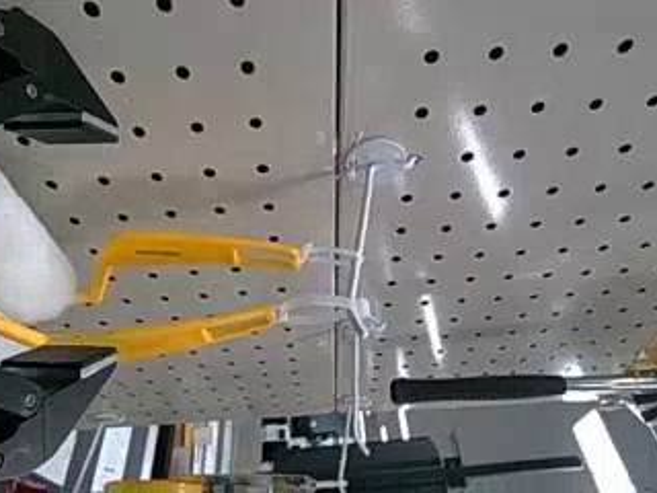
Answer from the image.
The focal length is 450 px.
(1) Distance from camera to the hook located at (364, 220): does it exceed 9 cm?
Solution: Yes.
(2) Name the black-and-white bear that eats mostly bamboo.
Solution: The giant panda
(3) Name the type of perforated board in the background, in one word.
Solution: Pegboard
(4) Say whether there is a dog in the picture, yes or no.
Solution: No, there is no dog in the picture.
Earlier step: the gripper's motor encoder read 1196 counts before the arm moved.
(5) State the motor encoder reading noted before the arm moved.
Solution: 1196 counts
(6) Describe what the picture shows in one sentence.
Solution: Yellow plastic-handled items hang from a light-coloured hook on a board full of small holes, with black gripper fingers at the left edge and other items in the background.
(7) Report the depth value at the point located at (21, 247).
Solution: 18.1 cm.
(8) How far away from the viewer does point (442, 253) sit?
Solution: 31.1 cm.
